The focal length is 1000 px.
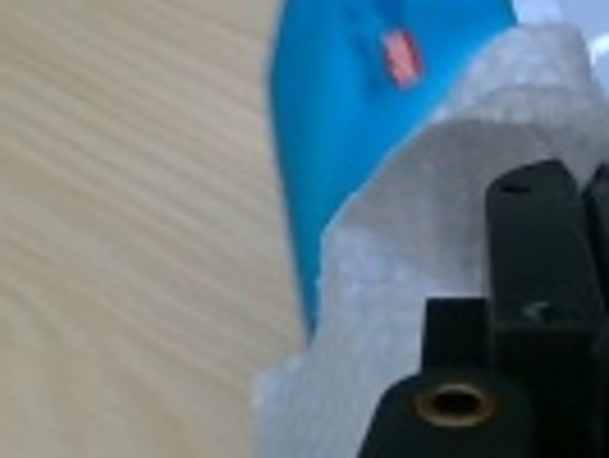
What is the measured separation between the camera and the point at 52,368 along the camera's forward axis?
0.234 meters

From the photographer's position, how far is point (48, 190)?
0.860 feet

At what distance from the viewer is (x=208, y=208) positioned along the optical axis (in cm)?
25.0

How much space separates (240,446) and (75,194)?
82 mm

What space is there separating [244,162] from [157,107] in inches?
1.25

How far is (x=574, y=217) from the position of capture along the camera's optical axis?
0.090 meters

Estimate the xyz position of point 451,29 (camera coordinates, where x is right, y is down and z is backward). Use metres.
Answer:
(0.027, -0.036, -0.176)

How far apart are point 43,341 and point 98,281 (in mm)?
18

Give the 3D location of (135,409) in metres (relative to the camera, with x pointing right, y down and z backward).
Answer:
(-0.034, 0.038, -0.224)

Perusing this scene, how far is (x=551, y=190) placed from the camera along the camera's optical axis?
0.095 m

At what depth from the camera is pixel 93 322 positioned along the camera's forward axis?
238mm

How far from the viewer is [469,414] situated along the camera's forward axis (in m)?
0.068

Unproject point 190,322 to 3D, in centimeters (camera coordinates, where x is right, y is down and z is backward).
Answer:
(-2.4, 2.1, -23.3)

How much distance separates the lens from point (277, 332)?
0.228 metres

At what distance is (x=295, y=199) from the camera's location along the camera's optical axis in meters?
0.183
